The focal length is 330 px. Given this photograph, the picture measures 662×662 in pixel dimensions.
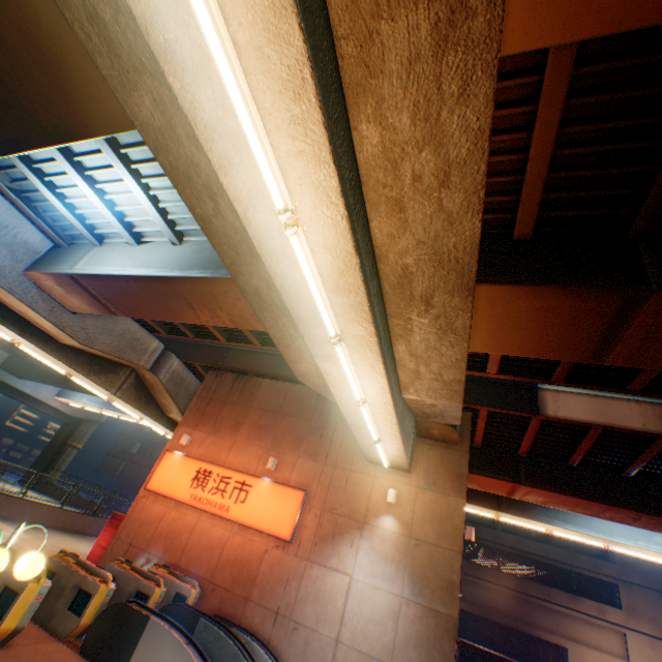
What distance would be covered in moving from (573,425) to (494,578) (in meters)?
24.2

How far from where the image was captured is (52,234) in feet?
36.6

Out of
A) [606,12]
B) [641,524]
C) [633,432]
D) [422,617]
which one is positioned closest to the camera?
[606,12]

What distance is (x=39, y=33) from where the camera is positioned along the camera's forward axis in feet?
15.4

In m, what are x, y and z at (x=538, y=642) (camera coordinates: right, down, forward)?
(16.55, 24.89, 26.42)

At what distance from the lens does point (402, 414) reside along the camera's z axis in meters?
8.85

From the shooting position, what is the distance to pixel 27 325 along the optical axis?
1257 cm

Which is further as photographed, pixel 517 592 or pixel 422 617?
pixel 517 592

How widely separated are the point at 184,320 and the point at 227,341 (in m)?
3.93

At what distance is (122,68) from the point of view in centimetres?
387

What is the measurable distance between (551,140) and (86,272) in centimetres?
1191

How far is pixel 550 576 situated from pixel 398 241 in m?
36.5

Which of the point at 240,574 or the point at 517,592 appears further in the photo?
the point at 517,592

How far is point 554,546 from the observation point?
92.6ft

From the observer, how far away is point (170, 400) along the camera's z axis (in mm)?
17688

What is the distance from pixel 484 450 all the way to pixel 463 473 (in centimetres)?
423

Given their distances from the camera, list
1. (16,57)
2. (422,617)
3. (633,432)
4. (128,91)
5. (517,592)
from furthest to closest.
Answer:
(517,592)
(633,432)
(422,617)
(16,57)
(128,91)

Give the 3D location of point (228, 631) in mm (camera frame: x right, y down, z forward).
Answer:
(-2492, 7277, 8016)

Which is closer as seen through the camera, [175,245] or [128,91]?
[128,91]

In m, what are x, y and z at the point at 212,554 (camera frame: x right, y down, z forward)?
(-4.08, 7.72, 11.41)

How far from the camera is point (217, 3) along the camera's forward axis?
2.59 metres

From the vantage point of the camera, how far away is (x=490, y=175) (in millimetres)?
5887

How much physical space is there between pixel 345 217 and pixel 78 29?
11.8ft
